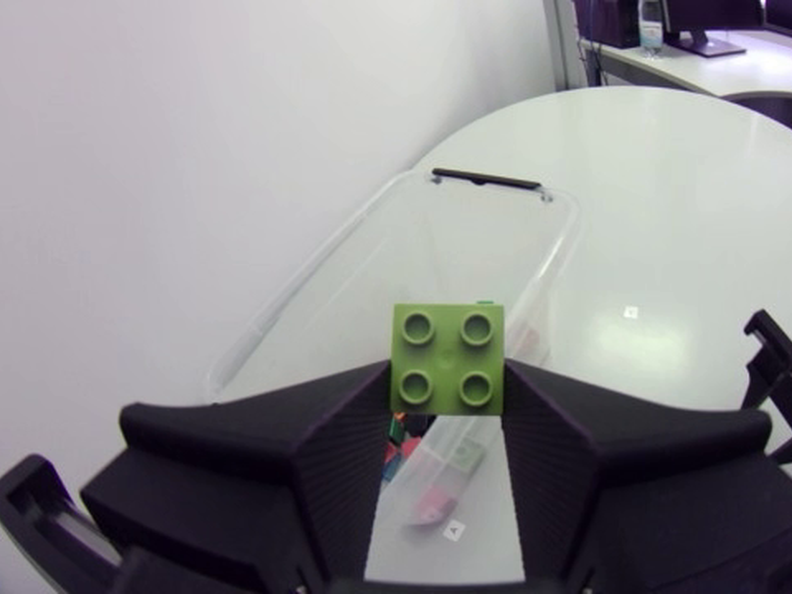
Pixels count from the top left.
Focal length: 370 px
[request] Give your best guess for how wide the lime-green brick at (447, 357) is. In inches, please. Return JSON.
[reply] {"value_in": 1.2}
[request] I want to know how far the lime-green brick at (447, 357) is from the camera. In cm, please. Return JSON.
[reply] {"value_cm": 10.0}
